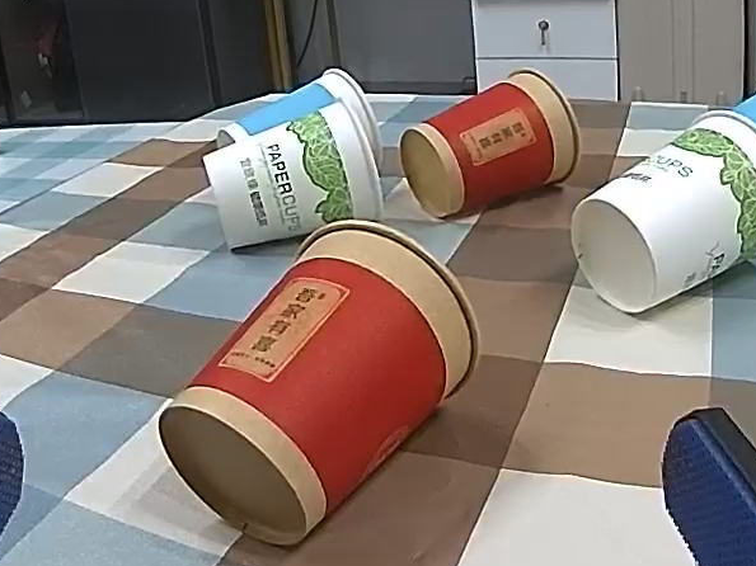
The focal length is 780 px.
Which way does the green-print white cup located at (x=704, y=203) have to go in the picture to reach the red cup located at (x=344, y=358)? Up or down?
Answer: down
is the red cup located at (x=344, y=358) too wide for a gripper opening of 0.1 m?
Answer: no
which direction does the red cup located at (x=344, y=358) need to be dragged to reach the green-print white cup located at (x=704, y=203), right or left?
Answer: right
